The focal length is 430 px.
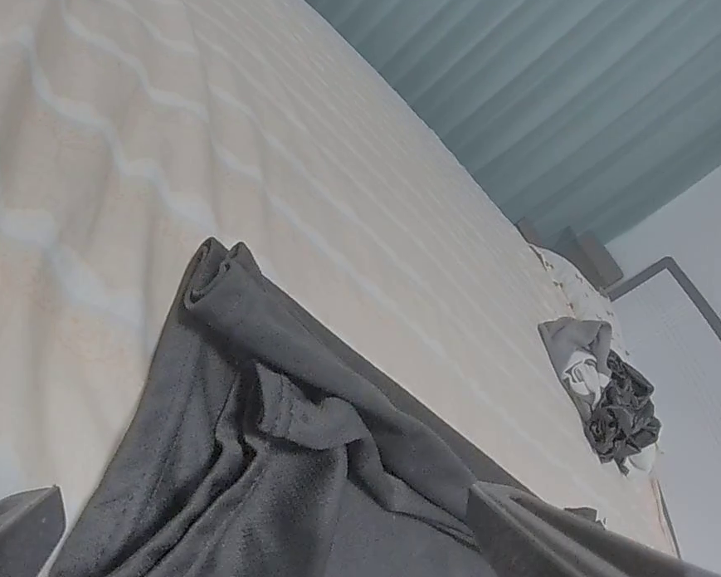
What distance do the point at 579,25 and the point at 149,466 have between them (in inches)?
73.73

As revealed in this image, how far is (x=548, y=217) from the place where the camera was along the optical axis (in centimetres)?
192.4

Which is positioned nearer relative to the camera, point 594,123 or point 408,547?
point 408,547

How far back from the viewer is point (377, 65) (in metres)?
1.542

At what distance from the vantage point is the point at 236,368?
169mm

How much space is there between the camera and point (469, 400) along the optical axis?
1.191 ft

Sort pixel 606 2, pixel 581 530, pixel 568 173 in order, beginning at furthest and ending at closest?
pixel 568 173 → pixel 606 2 → pixel 581 530

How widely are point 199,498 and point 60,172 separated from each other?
14.2 cm

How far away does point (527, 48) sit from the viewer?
1.479 meters

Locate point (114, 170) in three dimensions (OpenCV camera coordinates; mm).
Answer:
(-113, -56, 174)

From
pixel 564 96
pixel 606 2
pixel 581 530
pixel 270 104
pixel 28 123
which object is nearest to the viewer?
pixel 581 530

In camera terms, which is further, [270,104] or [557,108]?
[557,108]

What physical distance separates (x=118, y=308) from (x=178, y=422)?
0.048 meters

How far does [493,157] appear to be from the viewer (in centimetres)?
175.9

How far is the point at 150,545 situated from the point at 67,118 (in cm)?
18.9

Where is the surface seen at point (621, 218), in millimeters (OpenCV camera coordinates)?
(1207, -309, 1876)

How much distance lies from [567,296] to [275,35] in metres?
1.232

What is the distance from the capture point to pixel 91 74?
0.196m

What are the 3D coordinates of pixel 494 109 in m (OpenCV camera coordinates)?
(0.544, -0.694, 1.632)

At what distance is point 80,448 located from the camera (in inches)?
4.14

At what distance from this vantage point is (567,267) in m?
1.530

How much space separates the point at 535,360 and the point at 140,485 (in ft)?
2.099

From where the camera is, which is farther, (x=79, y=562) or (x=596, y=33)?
(x=596, y=33)
